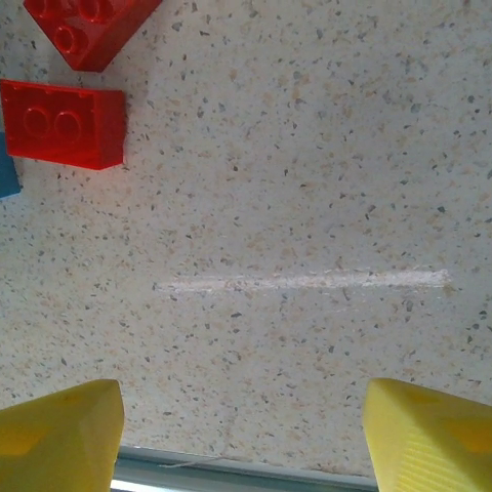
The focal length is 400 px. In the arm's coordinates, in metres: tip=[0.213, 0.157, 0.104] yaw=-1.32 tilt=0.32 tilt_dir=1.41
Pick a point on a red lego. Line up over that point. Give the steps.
Red lego: pixel (65, 125)
Going straight down, the gripper lands at: (303, 260)
Error right in the image ≈ -0.097 m
Error up in the image ≈ 0.059 m
Image right, in the arm's axes = (cos(yaw), sin(yaw)) = (cos(-1.32), sin(-1.32)) = (0.248, -0.969)
Image up, in the arm's axes = (-sin(yaw), cos(yaw)) = (0.969, 0.248)
Move = error right × image right + error up × image up = -0.097 × (0.248, -0.969) + 0.059 × (0.969, 0.248) = (0.033, 0.109) m
Target = tip + move = (0.213, 0.157) + (0.033, 0.109) = (0.246, 0.266) m
Distance to move = √(0.033² + 0.109²) = 0.114 m
Already lined up (within 0.02 m)? 0.114 ≥ 0.02, so no
